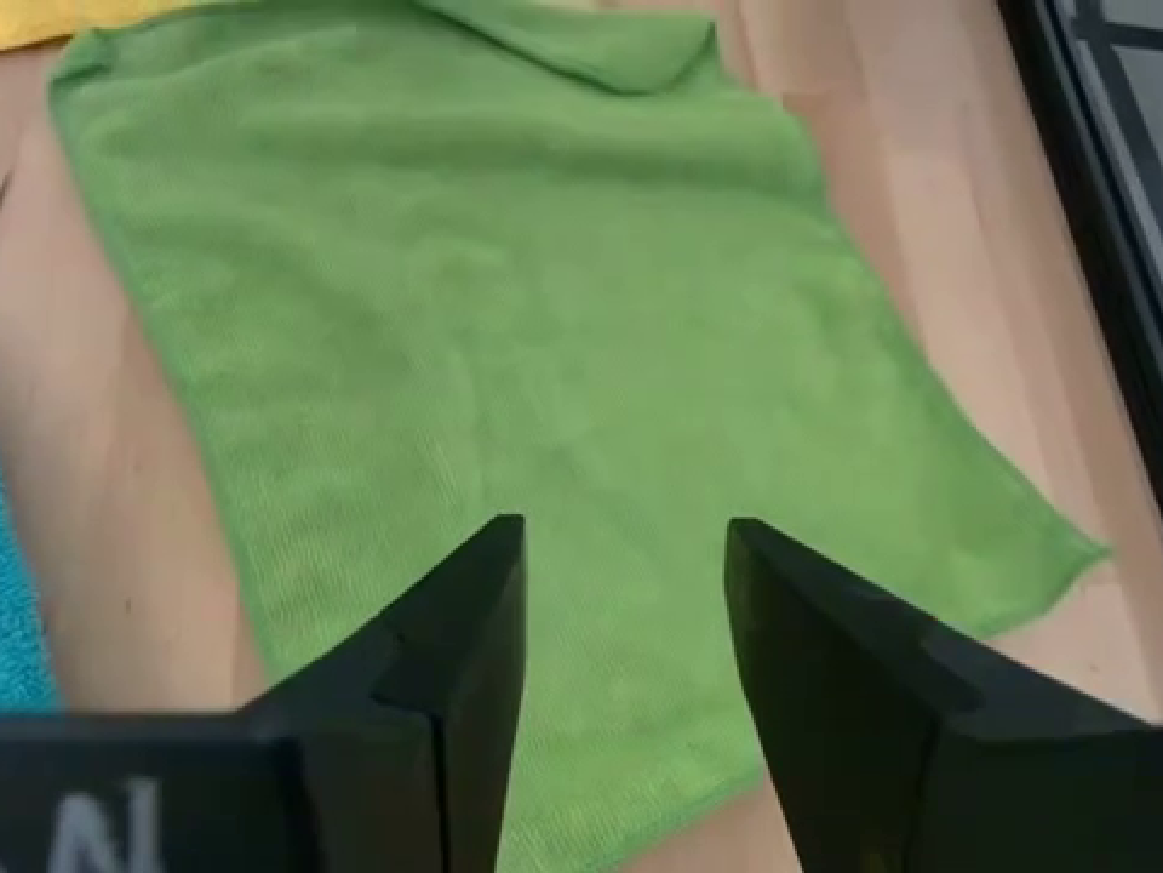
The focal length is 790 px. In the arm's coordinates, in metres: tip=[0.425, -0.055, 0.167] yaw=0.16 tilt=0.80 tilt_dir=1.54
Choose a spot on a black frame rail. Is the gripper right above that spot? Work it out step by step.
Black frame rail: at (1132, 364)
Where the gripper would land: (490, 697)
Error right in the picture ≈ 0.295 m
Error up in the picture ≈ 0.152 m
Picture right, in the arm's axes = (cos(yaw), sin(yaw)) = (cos(0.16), sin(0.16)) = (0.987, 0.159)
Picture up, in the arm's axes = (-sin(yaw), cos(yaw)) = (-0.159, 0.987)
Move = error right · picture right + error up · picture up = 0.295 · (0.987, 0.159) + 0.152 · (-0.159, 0.987) = (0.267, 0.197) m
Target = tip + move = (0.425, -0.055) + (0.267, 0.197) = (0.692, 0.142) m
Length of the move = √(0.267² + 0.197²) = 0.332 m
Lined up (within 0.02 m)? 0.332 ≥ 0.02, so no
